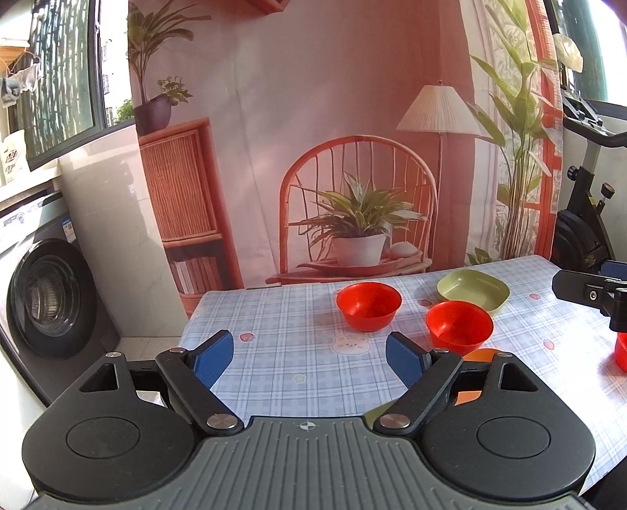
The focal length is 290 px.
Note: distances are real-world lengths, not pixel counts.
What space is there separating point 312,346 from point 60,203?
114.8cm

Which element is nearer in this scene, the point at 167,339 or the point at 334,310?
the point at 334,310

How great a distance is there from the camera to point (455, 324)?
0.44 m

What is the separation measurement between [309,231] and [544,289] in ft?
1.86

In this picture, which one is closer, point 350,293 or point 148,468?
point 148,468

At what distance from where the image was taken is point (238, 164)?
60.0cm

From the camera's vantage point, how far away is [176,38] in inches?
17.63

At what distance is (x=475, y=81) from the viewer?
0.50 meters

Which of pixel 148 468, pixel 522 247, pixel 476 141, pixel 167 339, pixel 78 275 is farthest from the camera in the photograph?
pixel 167 339

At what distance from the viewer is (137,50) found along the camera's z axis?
0.45m

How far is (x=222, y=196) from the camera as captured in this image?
2.078ft

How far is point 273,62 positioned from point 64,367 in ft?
3.97

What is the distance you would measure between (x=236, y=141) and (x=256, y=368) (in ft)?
1.47

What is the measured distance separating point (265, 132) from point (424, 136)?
35.0 centimetres

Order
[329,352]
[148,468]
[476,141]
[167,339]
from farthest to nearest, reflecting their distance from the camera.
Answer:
[167,339], [476,141], [329,352], [148,468]

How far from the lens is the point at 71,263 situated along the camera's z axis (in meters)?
0.90

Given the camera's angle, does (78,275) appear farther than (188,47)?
Yes

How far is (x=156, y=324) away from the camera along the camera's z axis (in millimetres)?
1248

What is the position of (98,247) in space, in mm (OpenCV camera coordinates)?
(-894, -70, 1036)

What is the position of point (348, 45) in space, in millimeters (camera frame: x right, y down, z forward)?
(84, -444, 477)

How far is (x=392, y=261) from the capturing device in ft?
2.40

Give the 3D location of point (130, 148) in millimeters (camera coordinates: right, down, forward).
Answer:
(-632, -414, 862)

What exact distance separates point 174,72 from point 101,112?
0.70 metres
